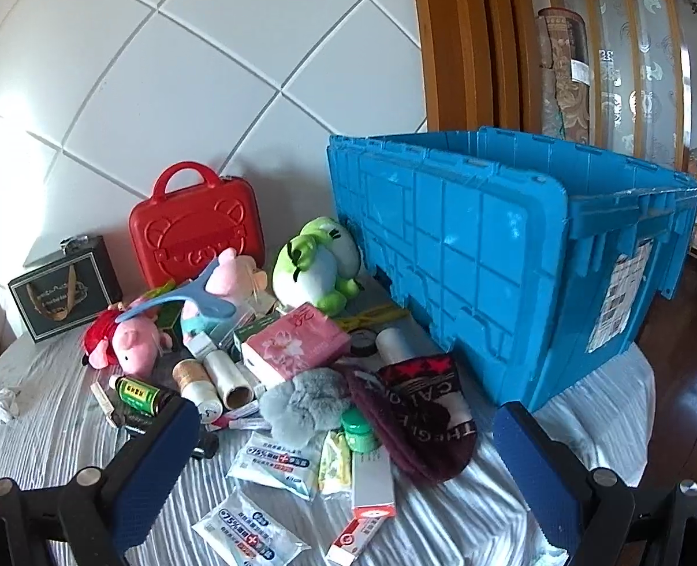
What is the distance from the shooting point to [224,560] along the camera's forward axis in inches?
10.37

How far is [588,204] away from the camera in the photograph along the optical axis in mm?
226

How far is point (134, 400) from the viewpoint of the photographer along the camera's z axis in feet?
1.41

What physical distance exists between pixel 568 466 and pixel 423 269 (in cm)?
37.8

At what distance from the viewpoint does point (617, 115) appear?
3.742 feet

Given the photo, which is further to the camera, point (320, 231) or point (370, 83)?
point (370, 83)

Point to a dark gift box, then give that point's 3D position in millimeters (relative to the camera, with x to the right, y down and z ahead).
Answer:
(63,293), at (-685, 16, 654)

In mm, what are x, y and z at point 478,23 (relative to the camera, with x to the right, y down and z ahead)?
(401, -805, 825)

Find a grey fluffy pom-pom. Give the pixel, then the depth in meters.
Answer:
[306,406], 0.354 meters

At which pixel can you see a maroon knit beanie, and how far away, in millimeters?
[421,417], 395 millimeters

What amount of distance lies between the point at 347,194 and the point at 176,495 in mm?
556

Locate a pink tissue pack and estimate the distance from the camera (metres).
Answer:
(294,342), 0.441 metres

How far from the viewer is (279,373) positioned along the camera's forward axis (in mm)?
404

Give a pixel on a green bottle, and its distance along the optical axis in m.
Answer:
[141,394], 0.428 m

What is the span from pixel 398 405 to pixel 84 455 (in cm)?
46.4

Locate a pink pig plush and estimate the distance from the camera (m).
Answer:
(130, 342), 0.487 m

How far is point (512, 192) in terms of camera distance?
26.4cm

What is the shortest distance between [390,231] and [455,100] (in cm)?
72.0

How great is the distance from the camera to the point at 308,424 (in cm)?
34.9

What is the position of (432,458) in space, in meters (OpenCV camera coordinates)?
(0.091, 0.188, 0.343)

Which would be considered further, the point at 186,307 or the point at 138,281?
the point at 138,281

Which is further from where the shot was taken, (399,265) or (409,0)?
(409,0)

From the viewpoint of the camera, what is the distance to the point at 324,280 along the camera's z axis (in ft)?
1.83
